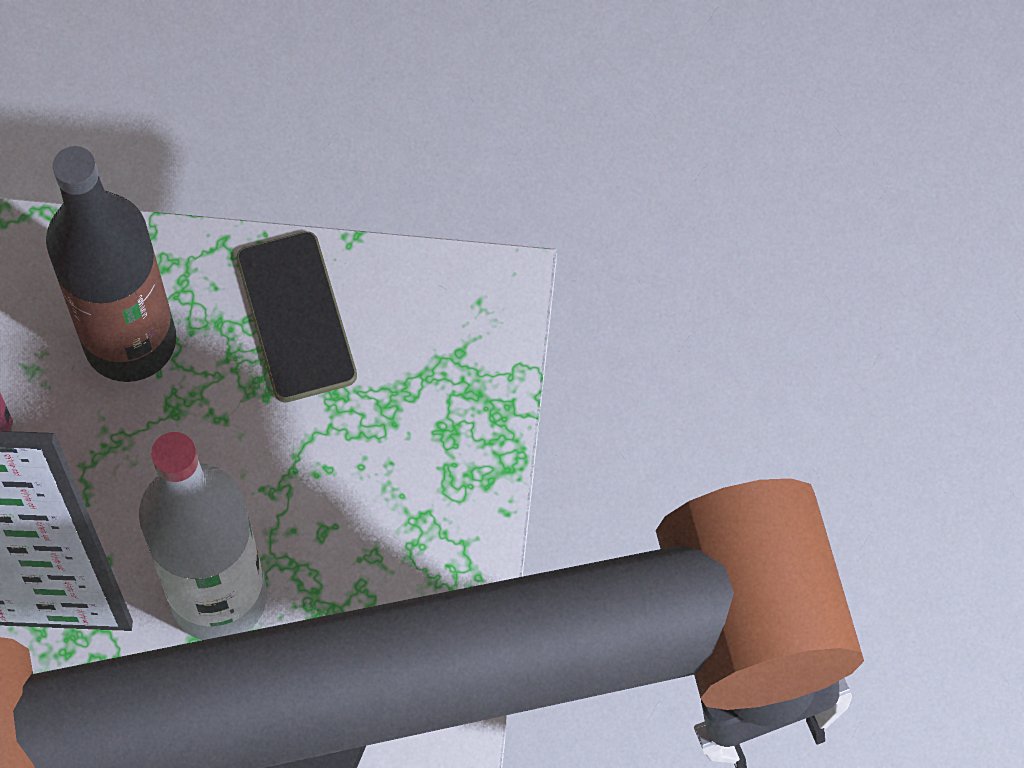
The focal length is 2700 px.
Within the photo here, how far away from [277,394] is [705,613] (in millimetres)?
672

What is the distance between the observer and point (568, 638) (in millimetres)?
1544

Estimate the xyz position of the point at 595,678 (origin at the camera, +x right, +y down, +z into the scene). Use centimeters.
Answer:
(4.8, 17.0, 155.7)

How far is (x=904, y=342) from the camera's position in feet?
9.484

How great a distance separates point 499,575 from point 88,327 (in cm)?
37.2

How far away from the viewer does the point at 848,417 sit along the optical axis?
285.6cm

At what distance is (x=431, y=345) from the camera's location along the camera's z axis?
2.185 metres

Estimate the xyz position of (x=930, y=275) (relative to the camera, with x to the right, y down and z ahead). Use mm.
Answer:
(453, -117, 2922)

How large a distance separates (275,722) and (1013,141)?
1709 mm

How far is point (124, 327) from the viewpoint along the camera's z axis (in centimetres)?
207.9

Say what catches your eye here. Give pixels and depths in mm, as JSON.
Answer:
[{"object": "phone", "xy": [296, 317], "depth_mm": 2186}]

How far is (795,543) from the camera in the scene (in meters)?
1.590

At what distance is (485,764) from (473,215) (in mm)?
1020

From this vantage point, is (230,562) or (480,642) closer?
(480,642)

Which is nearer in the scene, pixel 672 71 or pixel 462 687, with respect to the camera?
pixel 462 687

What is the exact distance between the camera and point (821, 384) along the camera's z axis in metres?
2.871

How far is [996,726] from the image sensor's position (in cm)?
272.3

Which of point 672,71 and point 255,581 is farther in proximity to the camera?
point 672,71
